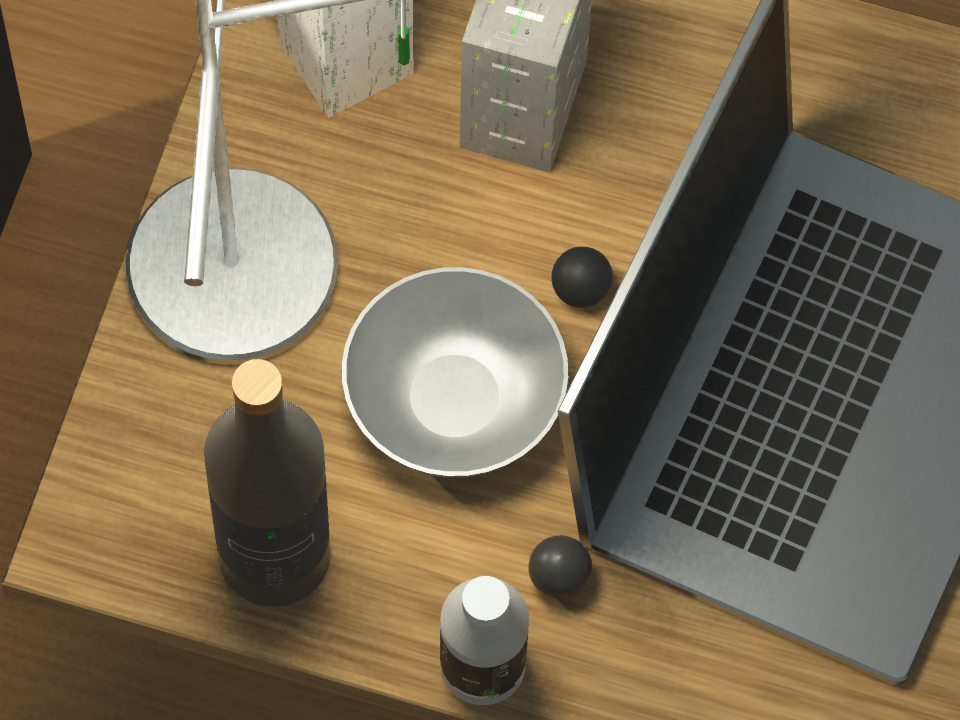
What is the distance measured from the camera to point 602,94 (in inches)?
107.80

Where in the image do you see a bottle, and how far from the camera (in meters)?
[268,491], 2.402 meters

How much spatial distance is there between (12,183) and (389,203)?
825 millimetres

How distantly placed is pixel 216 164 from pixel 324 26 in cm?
14.5

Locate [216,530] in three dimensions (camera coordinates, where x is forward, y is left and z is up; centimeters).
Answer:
(251.2, 17.2, -11.2)

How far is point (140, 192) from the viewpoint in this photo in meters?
3.476

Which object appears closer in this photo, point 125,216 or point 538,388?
point 538,388

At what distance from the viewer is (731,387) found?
8.654ft

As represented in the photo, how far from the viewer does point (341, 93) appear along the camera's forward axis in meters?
2.704

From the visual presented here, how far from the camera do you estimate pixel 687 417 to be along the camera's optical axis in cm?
262.8

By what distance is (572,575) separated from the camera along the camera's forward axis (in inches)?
100.60

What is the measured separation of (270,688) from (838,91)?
2.781 ft

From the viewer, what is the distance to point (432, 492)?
8.587ft

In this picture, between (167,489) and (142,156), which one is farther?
(142,156)

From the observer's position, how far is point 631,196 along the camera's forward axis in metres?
2.707

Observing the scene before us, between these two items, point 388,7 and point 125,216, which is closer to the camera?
point 388,7

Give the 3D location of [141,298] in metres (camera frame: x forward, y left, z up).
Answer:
(2.656, 0.234, 0.043)

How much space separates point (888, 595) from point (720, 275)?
25.7 centimetres
